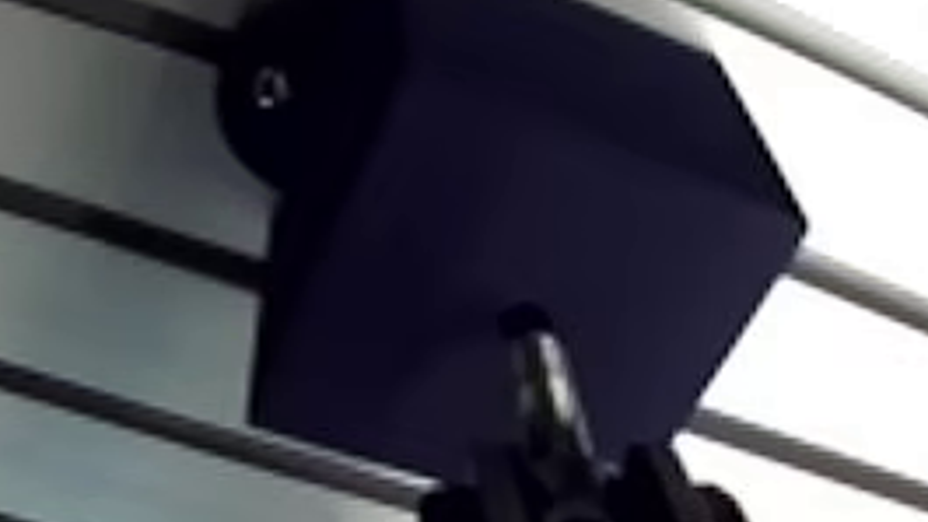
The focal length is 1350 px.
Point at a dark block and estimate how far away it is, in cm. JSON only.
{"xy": [502, 145], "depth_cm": 20.8}
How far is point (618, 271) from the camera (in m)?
0.220
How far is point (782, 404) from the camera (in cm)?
32.4
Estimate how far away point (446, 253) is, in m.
0.219
